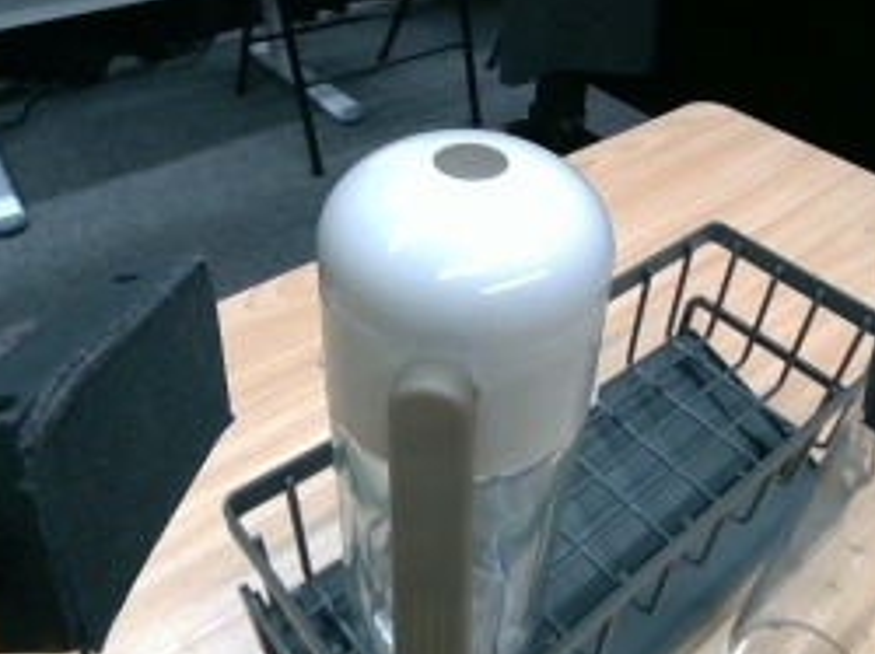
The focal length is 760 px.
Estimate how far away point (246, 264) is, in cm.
146.3
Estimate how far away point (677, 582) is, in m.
0.289
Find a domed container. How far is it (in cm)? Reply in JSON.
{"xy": [463, 229], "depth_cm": 13.0}
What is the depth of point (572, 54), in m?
1.430
